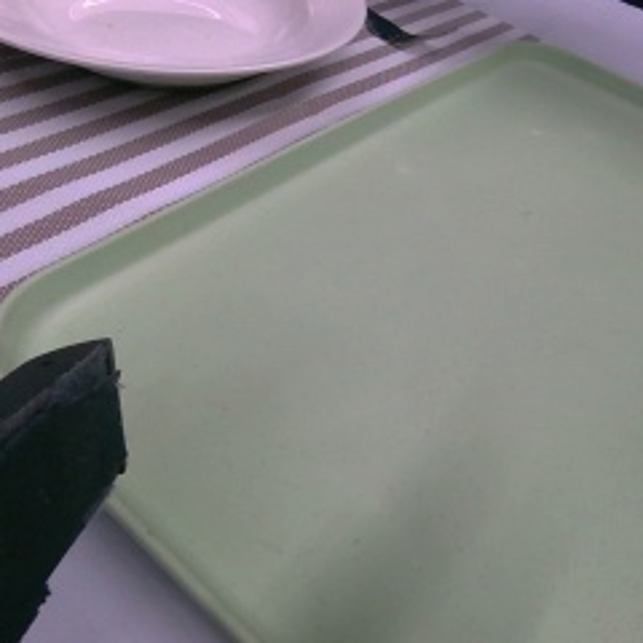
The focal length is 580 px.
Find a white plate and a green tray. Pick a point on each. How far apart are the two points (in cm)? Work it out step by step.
White plate: at (146, 41), depth ≈ 30.8 cm
Green tray: at (413, 320), depth ≈ 21.3 cm
Gap across the image ≈ 19.9 cm
Depth gap = 30.8 - 21.3 = 9.5 cm
Straight-line distance = √(gap across the image² + depth gap²) = √(19.9² + 9.5²) = 22.1 cm
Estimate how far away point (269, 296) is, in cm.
20.9
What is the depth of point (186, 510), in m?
0.154
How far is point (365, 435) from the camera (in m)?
0.178
